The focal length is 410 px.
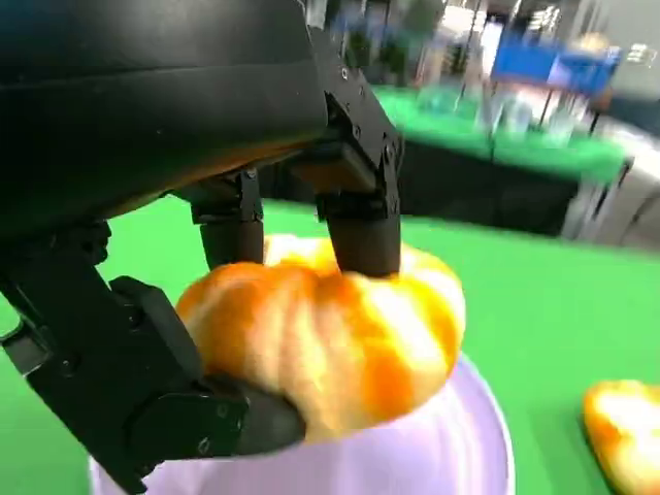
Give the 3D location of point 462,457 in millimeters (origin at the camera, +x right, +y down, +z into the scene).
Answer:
(63, 105, 201)

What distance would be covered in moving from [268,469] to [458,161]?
0.685 metres

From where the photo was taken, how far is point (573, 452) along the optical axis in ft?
0.727

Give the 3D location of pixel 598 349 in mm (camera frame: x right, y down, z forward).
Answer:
(205, 78, 313)

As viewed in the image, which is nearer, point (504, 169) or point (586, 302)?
point (586, 302)

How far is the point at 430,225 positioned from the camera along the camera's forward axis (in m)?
0.503

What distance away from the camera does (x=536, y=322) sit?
1.097ft

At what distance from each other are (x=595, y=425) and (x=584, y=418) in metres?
0.015

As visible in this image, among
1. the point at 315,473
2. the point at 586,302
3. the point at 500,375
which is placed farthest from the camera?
the point at 586,302

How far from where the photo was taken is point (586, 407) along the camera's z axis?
23.0cm

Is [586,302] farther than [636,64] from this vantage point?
No

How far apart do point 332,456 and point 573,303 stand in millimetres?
288

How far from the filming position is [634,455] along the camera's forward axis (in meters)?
0.195

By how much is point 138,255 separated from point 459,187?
60.3 centimetres

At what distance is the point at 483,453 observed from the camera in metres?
0.200

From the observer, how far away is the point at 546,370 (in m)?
0.281

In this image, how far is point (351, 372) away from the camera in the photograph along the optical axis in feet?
0.346

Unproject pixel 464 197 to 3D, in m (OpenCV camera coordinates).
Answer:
(0.248, -0.100, 0.781)

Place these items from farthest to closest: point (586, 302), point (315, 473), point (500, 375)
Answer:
point (586, 302) → point (500, 375) → point (315, 473)

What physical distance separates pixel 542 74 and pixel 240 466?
0.854m

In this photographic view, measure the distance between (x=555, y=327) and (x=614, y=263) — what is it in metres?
0.207

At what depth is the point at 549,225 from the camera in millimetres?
784
